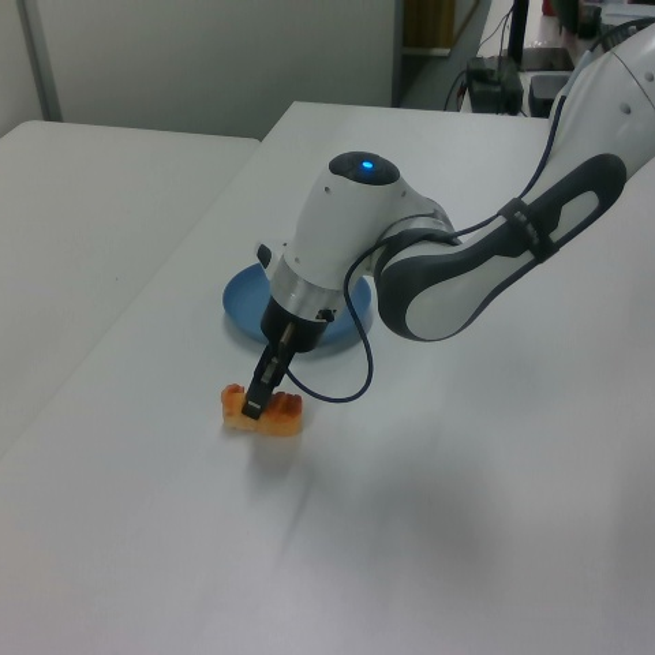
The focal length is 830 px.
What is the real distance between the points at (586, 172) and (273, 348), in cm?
37.6
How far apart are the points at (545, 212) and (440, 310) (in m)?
0.131
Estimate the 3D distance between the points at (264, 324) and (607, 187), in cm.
38.5
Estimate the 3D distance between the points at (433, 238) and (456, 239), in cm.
3.3
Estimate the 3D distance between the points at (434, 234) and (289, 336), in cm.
19.9
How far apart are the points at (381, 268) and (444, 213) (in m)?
0.101
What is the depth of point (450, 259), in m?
0.794
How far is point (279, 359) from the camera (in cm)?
95.4
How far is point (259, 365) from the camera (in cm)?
98.7
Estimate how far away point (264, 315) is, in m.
0.957
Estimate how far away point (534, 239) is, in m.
0.779
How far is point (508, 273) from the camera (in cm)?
79.6
